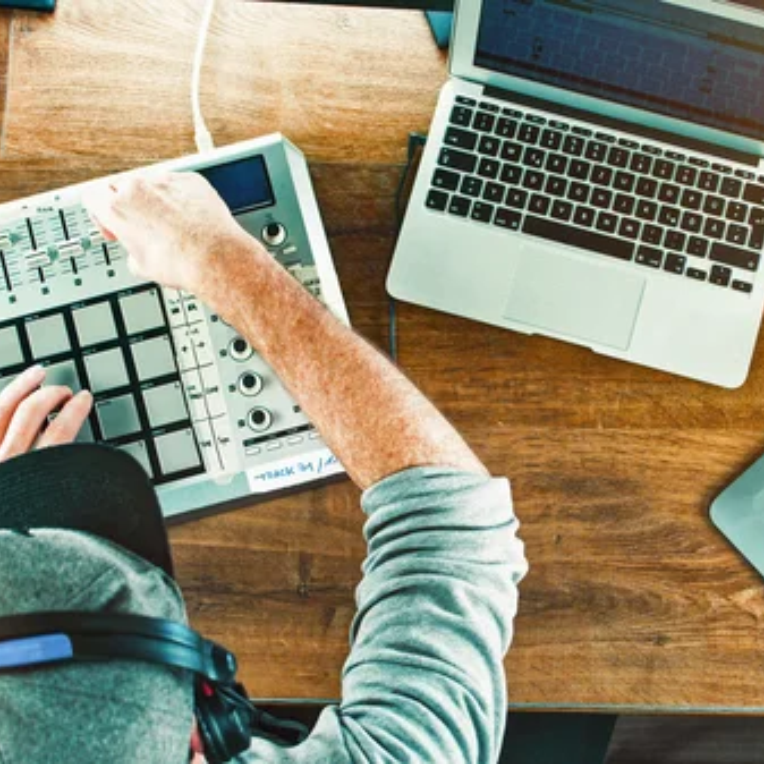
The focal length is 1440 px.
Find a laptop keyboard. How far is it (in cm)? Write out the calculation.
Pixel: (604, 191)
Endpoints: (445, 150), (762, 236)
Size in the image = √((762 - 445)² + (236 - 150)²) = 328 px
Real size ≈ 26.4 cm
Depth = focal length · real size / size in the image = 1440 · 26.4 / 328 = 115.9 cm
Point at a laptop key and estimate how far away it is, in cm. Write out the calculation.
Pixel: (576, 236)
Endpoints: (524, 223), (631, 252)
Size in the image = √((631 - 524)² + (252 - 223)²) = 111 px
Real size ≈ 8.9 cm
Depth = focal length · real size / size in the image = 1440 · 8.9 / 111 = 115.5 cm
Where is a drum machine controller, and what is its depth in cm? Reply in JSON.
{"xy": [143, 329], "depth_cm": 112.3}
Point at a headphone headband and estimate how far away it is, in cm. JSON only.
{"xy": [32, 649], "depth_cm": 81.6}
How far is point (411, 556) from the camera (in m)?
1.002
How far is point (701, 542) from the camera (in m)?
1.144
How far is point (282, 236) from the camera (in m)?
1.138
